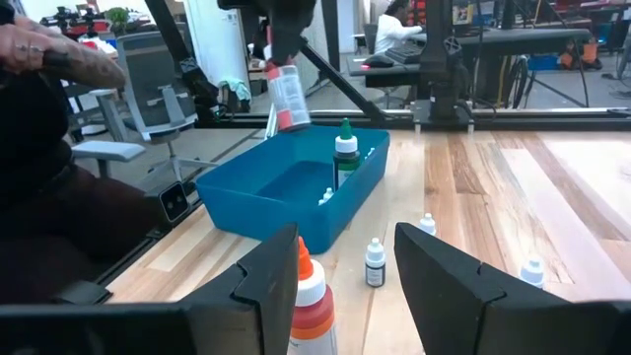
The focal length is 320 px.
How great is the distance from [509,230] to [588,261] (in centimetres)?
7.4

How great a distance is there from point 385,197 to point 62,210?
0.454m

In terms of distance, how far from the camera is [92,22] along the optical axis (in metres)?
2.589

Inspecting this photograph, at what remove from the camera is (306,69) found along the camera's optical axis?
745 millimetres

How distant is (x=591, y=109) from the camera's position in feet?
2.132

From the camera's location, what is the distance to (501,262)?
320 millimetres

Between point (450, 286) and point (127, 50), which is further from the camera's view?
point (127, 50)

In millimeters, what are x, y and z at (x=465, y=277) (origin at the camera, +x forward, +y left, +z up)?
(67, -32, -21)

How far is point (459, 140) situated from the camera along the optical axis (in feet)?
2.052

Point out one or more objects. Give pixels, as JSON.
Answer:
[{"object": "grey office chair", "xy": [138, 94]}]

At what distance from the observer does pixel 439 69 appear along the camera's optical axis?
2.087ft

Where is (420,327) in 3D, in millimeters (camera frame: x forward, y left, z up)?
(87, -29, -41)

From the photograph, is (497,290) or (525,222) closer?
(497,290)

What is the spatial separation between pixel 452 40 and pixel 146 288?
0.662m

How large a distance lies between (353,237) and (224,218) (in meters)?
0.161

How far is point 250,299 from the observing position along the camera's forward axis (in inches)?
2.35

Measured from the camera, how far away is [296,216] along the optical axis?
340 millimetres

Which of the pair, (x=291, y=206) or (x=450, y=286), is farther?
(x=291, y=206)
